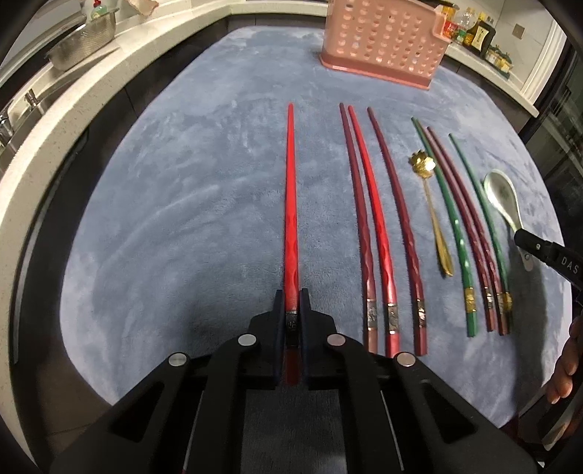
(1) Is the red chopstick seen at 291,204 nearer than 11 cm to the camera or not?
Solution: no
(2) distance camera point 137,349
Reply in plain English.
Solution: I'd say 11.4 cm.
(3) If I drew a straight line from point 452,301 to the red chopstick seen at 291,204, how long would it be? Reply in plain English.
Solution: Approximately 14.5 cm.
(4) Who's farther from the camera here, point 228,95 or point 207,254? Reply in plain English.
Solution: My answer is point 228,95.
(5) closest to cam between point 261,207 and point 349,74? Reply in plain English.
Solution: Point 261,207, by the look of it.
